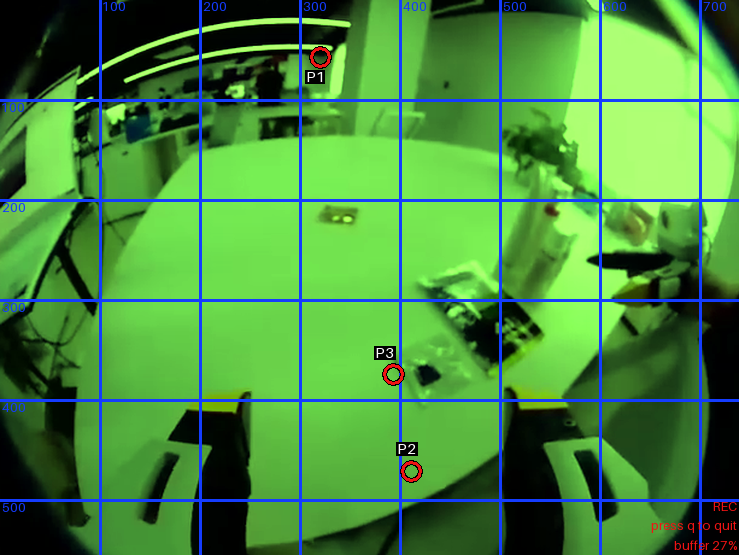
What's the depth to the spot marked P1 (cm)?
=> 320.7 centimetres
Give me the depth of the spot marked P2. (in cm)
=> 16.3 centimetres
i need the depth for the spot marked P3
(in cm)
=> 23.3 centimetres
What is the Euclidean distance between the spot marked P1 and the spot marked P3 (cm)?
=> 503.1 centimetres
